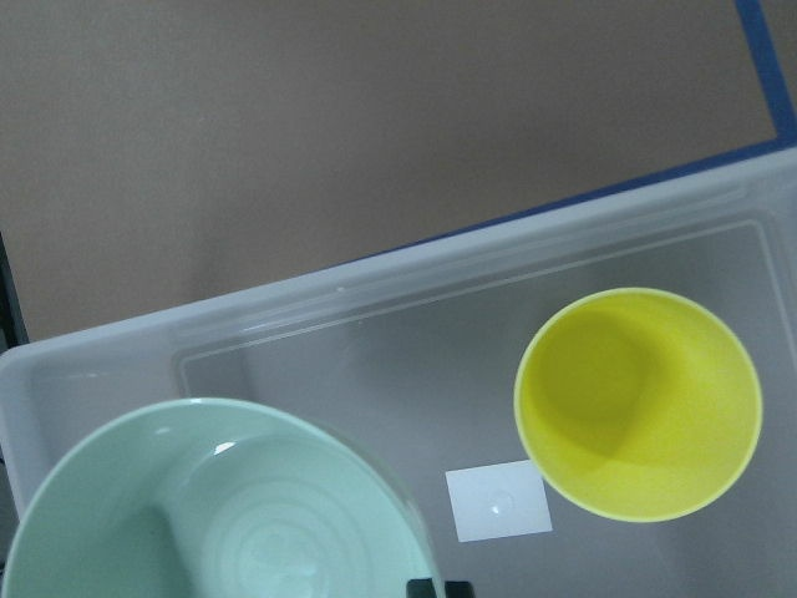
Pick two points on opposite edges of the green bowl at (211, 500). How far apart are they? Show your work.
Real size ≈ 10.9 cm
Edges: (33, 498), (400, 498)
Size in the image = 400 - 33 = 367 px
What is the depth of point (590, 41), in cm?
26.5
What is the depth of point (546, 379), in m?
0.266
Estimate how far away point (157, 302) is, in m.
0.298
